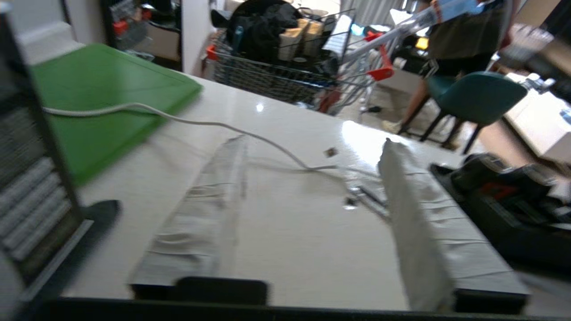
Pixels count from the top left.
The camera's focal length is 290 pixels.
### how far away is the green chair from the camera in this shot
In mm, please. Reply in plain English. It may not be in the frame, in which case answer "N/A".
The camera is 1556 millimeters from the green chair.

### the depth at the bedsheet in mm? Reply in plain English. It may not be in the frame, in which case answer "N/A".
N/A

### Which is nearest the camera out of the spot at (x=477, y=92) and the spot at (x=134, y=13)? Reply in plain English.
The closer one is the spot at (x=134, y=13).

### Checking: how far is the spot at (x=285, y=199) from my camera right now in mm? Reply in plain English.
497 millimeters or so.

